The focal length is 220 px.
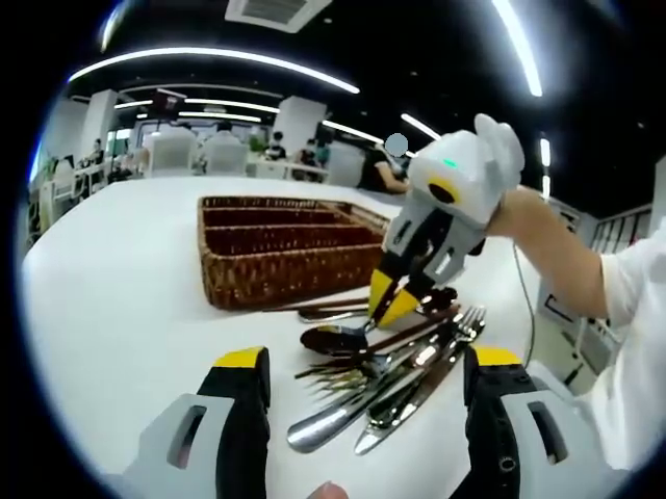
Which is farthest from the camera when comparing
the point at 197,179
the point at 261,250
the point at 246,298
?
the point at 197,179

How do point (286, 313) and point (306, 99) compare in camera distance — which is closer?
point (286, 313)

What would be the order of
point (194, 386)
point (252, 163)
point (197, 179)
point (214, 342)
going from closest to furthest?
point (194, 386), point (214, 342), point (197, 179), point (252, 163)

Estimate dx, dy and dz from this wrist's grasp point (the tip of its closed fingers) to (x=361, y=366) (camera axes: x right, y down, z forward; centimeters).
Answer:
(0.6, 3.3, 2.9)

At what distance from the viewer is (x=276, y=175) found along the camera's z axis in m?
2.527

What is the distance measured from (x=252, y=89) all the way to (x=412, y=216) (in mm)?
4757

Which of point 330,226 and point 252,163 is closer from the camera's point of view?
point 330,226

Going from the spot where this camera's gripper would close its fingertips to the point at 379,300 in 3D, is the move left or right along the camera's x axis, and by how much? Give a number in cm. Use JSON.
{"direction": "right", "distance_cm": 2.4}

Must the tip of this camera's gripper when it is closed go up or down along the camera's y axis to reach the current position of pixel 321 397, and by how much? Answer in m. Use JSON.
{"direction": "down", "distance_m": 0.041}

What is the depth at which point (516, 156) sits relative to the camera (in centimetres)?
11.3

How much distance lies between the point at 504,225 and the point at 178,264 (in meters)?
0.356

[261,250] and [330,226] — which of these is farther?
[330,226]

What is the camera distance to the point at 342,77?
291.3cm

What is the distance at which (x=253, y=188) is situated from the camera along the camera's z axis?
710 mm

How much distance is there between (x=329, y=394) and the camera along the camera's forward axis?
12.4cm

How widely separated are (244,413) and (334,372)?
99 mm

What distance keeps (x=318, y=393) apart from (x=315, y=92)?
15.350 ft

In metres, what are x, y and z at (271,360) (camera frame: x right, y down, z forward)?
(-0.062, 0.075, 0.138)

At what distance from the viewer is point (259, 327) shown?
6.43 inches

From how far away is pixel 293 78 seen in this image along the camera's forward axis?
2973mm

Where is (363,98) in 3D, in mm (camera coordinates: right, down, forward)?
(129, -3085, 3504)

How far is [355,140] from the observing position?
3915 millimetres

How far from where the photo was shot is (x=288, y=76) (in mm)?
2908

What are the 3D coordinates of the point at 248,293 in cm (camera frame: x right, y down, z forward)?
(-9.7, 3.3, 17.9)

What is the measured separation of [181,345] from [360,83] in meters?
4.290

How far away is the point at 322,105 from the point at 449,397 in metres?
4.635

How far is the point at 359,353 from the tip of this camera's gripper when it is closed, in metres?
0.050
